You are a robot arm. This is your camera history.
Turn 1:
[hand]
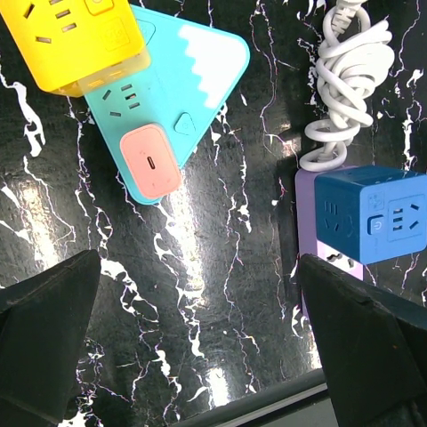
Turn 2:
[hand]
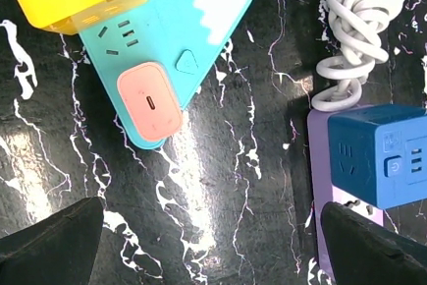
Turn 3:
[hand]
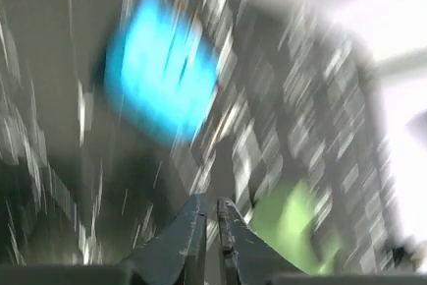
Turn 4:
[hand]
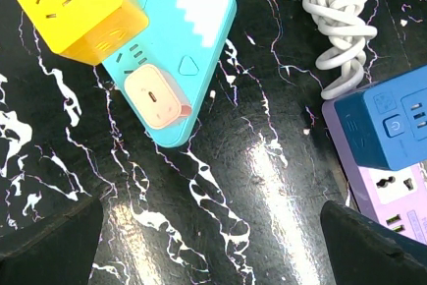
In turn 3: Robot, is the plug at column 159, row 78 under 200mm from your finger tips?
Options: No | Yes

Yes

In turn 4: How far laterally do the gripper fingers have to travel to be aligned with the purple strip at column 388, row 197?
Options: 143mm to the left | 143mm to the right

143mm to the right

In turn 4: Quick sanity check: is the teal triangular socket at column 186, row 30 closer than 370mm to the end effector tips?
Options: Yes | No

Yes

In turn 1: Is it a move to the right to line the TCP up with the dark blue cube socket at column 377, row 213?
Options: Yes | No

Yes

